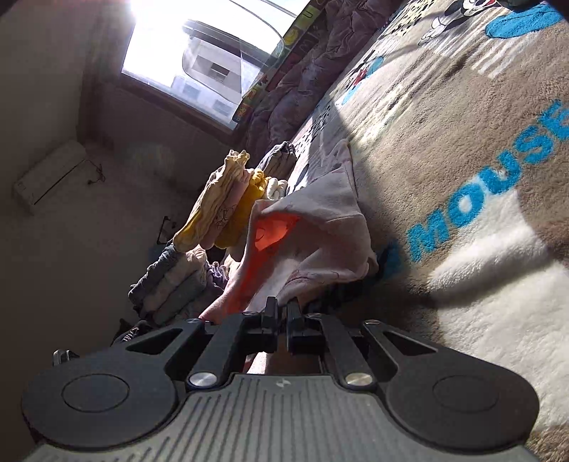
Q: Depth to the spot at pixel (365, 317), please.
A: Roughly 16.9 centimetres
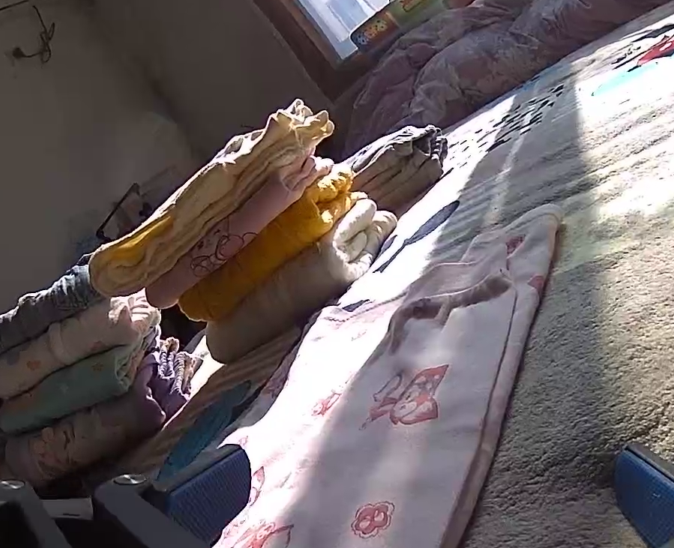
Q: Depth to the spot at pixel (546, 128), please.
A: Roughly 55.0 centimetres
